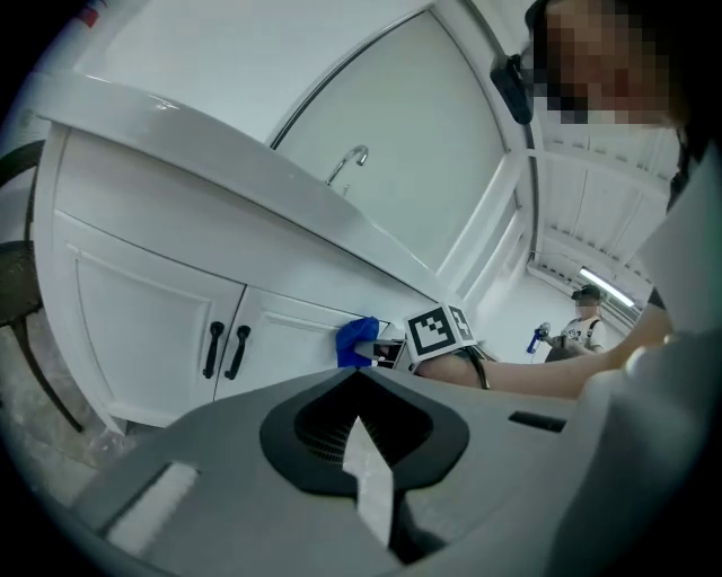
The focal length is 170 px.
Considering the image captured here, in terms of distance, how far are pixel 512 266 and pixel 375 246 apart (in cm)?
335.1

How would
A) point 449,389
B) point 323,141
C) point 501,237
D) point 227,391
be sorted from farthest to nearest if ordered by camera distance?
point 501,237 > point 323,141 > point 227,391 > point 449,389

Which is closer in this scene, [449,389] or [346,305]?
[449,389]

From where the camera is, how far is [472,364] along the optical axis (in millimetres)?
187

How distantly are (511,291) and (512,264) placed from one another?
1.550 ft

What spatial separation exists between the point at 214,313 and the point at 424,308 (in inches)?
17.12

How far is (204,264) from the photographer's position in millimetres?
151

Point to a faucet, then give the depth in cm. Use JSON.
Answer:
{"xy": [362, 156], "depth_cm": 44.7}

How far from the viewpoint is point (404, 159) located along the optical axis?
0.861 meters

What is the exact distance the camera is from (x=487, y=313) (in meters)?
2.517

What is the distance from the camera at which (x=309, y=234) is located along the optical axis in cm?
19.9

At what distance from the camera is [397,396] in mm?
69

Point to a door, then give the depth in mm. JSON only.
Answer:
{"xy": [292, 337], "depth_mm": 267}

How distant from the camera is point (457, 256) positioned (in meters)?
1.542

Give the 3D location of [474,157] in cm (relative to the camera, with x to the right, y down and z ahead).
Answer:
(99.0, -110.8, 110.9)

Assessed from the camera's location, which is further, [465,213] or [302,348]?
[465,213]

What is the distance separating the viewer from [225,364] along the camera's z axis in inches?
8.65

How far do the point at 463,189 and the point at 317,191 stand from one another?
159.1 cm

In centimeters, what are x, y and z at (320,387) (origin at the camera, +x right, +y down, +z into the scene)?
(-2.0, 5.3, 7.8)
